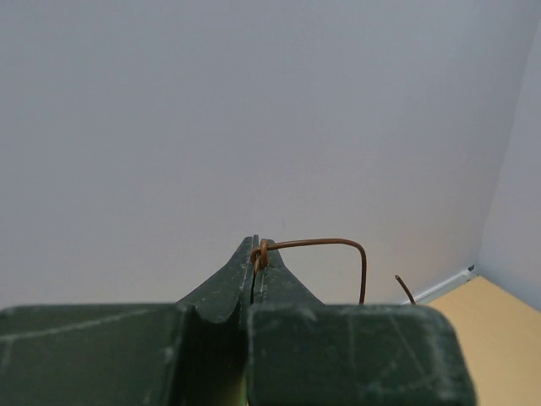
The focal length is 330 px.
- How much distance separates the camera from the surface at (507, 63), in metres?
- About 0.588 metres from the camera.
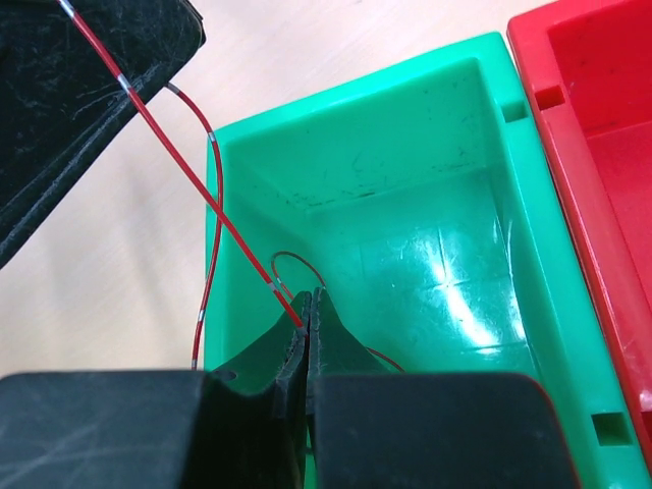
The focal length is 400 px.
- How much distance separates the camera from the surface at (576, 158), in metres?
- About 0.115 metres from the camera.
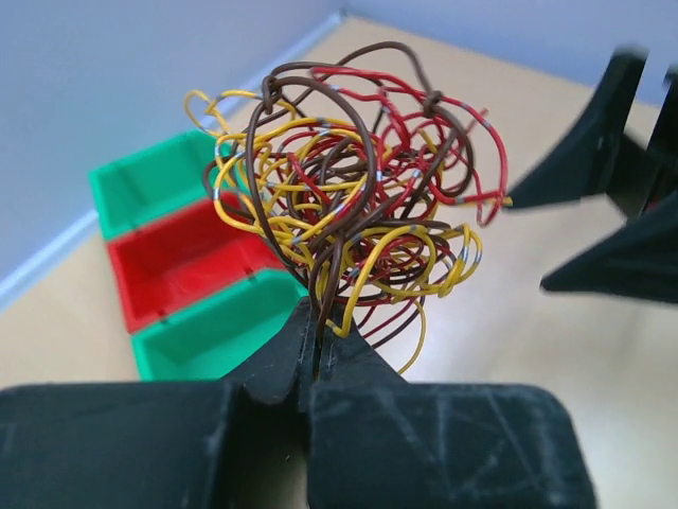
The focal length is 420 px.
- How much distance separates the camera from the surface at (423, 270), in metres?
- About 0.135 metres from the camera.
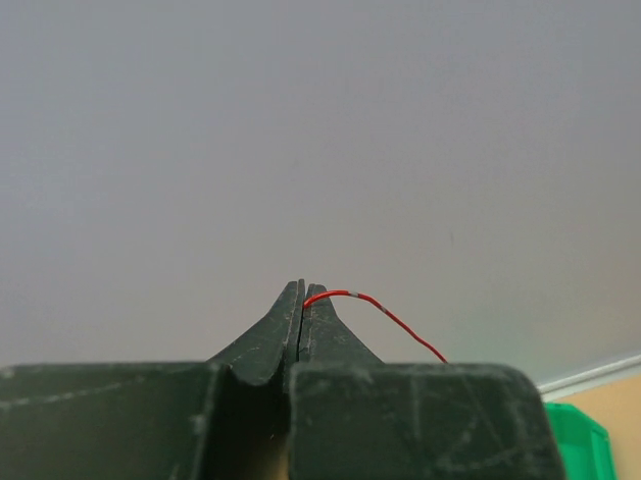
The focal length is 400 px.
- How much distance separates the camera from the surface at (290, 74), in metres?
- About 0.410 metres from the camera.
